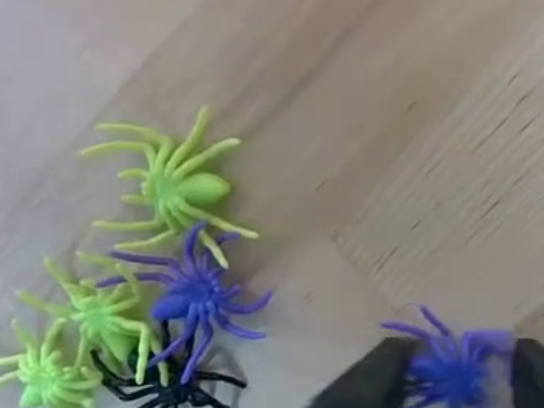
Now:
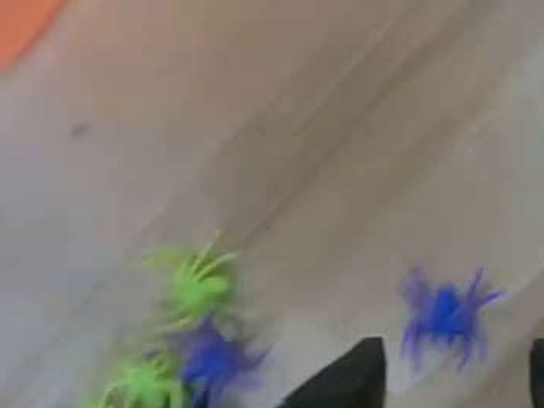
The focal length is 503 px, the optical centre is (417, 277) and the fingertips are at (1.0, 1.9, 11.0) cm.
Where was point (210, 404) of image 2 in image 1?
[193, 356]
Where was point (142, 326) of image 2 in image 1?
[101, 240]
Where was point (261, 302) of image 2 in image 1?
[266, 219]
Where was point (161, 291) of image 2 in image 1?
[130, 188]
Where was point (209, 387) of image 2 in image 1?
[191, 334]
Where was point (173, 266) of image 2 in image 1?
[148, 152]
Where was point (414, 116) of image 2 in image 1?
out of view
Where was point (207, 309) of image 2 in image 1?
[191, 222]
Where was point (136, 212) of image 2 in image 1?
[102, 68]
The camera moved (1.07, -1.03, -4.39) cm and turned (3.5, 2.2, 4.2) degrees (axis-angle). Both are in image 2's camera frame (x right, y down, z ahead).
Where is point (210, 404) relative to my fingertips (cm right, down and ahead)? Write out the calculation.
Same point in image 1: (193, 356)
Lens distortion: small
With the camera's turn undone = (193, 356) rotated by (-3.5, -2.2, -4.2) degrees = (174, 407)
Disparity in x = 174 - 210 = -36 px
Pixels from centre = 174 - 417 = -243 px
Depth = (focal length × move right - pixels from centre × move ahead) / disparity = (503 × 1.07 - (-243) × (-4.39)) / (-36) = (538.21 - 1066.77) / (-36) = -528.56 / (-36) = 14.7 cm
Right of the camera = (x - centre x) × depth / focal length = (210 - 417) × 14.7 / 503 = -6.0 cm
Down from the camera = (y - centre y) × depth / focal length = (404 - 277) × 14.7 / 503 = 3.7 cm
From the fingertips = (right, down, depth) - fingertips = (-6.0, 3.7, 14.7) - (1.0, 1.9, 11.0) = (-7.0, 1.8, 3.7) cm
Between the fingers? no
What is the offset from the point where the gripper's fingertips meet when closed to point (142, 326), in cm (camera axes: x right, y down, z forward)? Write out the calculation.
Same point in image 1: (101, 240)
Lens distortion: small
With the camera's turn undone = (101, 240) rotated by (-3.5, -2.2, -4.2) degrees = (73, 295)
Disparity in x = 73 - 142 = -69 px
Pixels from centre = 73 - 417 = -344 px
Depth = (focal length × move right - pixels from centre × move ahead) / disparity = (503 × 1.07 - (-344) × (-4.39)) / (-69) = (538.21 - 1510.16) / (-69) = -971.95 / (-69) = 14.1 cm
Right of the camera = (x - centre x) × depth / focal length = (142 - 417) × 14.1 / 503 = -7.7 cm
Down from the camera = (y - centre y) × depth / focal length = (326 - 277) × 14.1 / 503 = 1.4 cm
From the fingertips = (right, down, depth) - fingertips = (-7.7, 1.4, 14.1) - (1.0, 1.9, 11.0) = (-8.7, -0.5, 3.1) cm
Between the fingers? no
